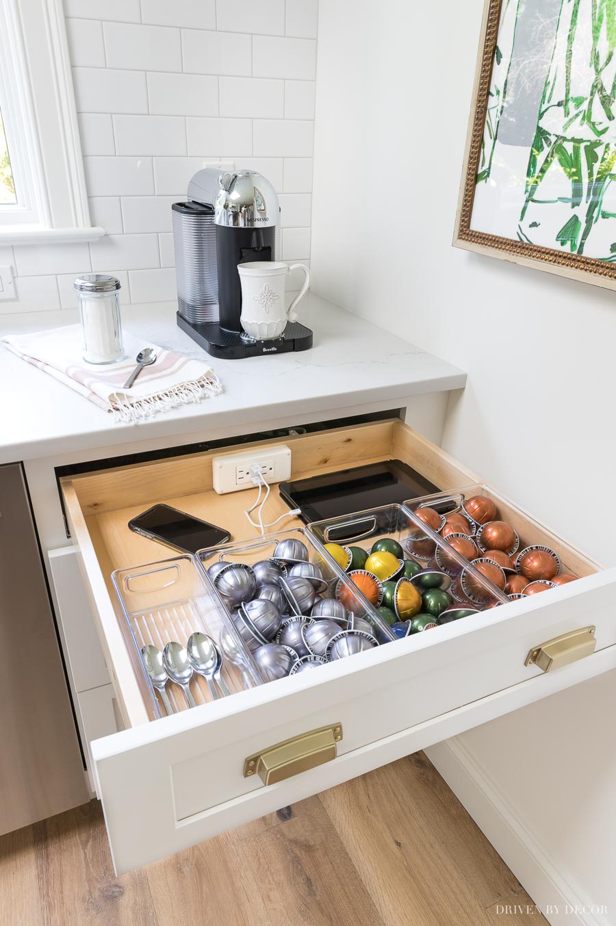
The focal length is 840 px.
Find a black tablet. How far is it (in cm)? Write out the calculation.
Pixel: (356, 490)
Opposite edges: (285, 499), (437, 486)
Span in pixels = √((437 - 285)² + (499 - 486)²) = 153 px
True span ≈ 22.1 cm
Distance = focal length · true span / span in pixels = 840 · 22.1 / 153 = 121.3 cm
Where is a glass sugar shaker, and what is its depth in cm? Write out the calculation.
Pixel: (100, 317)
Opposite edges: (94, 273), (105, 362)
Span in pixels = √((105 - 94)² + (362 - 273)²) = 90 px
True span ≈ 13.0 cm
Distance = focal length · true span / span in pixels = 840 · 13.0 / 90 = 121.3 cm
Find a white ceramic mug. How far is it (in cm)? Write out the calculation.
Pixel: (267, 297)
Opposite edges: (261, 340), (273, 260)
Span in pixels = √((273 - 261)² + (340 - 260)²) = 81 px
True span ≈ 12.5 cm
Distance = focal length · true span / span in pixels = 840 · 12.5 / 81 = 129.6 cm
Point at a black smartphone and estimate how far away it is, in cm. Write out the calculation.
Pixel: (177, 529)
Opposite edges: (130, 521), (228, 539)
Span in pixels = √((228 - 130)² + (539 - 521)²) = 100 px
True span ≈ 13.5 cm
Distance = focal length · true span / span in pixels = 840 · 13.5 / 100 = 113.4 cm
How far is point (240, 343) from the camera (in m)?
1.326
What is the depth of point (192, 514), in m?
1.162
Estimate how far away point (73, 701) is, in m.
1.288
